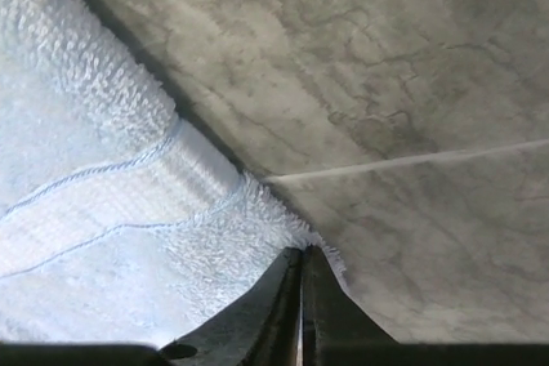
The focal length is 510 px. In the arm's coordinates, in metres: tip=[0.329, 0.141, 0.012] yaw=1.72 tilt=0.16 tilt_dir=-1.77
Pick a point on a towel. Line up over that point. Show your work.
Towel: pixel (71, 214)
Spot straight below the gripper: (302, 255)
Offset right in the picture: about -0.068 m
Offset up in the picture: about 0.009 m
Picture right, in the arm's axes = (cos(yaw), sin(yaw)) = (cos(1.72), sin(1.72)) = (-0.149, 0.989)
Picture up, in the arm's axes = (-sin(yaw), cos(yaw)) = (-0.989, -0.149)
Move = offset right * picture right + offset up * picture up = -0.068 * (-0.149, 0.989) + 0.009 * (-0.989, -0.149) = (0.001, -0.069) m
Goal = tip + move = (0.329, 0.141) + (0.001, -0.069) = (0.330, 0.072) m
Length of the move = sqrt(0.001^2 + (-0.069)^2) = 0.069 m
Lined up before the move (within 0.02 m)? 0.069 >= 0.02, so no
